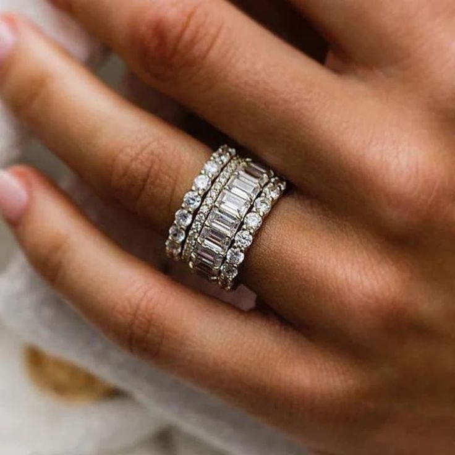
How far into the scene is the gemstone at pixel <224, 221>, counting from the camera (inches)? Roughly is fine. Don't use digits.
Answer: seven inches
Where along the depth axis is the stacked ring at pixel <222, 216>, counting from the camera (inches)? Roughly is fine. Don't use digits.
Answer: seven inches
